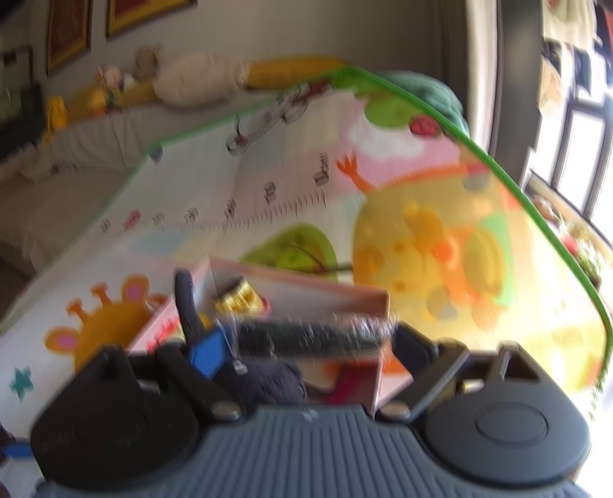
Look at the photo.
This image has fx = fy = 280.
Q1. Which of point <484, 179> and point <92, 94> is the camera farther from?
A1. Point <92, 94> lies farther out.

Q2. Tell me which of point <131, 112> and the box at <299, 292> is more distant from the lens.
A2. I think point <131, 112>.

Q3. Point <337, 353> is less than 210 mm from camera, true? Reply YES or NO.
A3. YES.

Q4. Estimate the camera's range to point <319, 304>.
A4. Somewhere near 277 mm.

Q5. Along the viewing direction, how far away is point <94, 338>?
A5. Estimated at 268 mm.

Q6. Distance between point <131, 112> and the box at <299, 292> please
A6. Close to 1298 mm.

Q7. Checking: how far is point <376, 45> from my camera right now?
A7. The camera is 864 mm from point <376, 45>.

